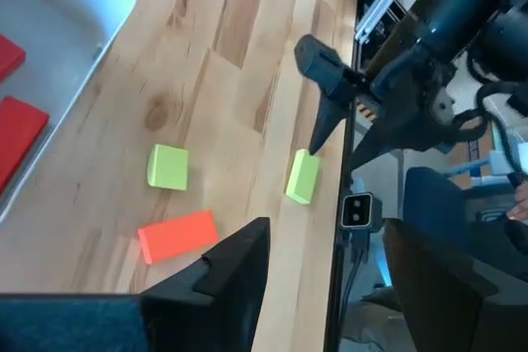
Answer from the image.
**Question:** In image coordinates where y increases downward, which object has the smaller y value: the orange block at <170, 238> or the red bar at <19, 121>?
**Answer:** The red bar.

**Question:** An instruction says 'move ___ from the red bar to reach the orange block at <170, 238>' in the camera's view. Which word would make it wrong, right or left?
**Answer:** Left.

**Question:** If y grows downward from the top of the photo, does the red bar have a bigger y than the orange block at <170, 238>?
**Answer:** No.

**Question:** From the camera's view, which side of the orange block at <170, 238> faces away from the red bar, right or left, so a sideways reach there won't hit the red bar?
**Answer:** Right.

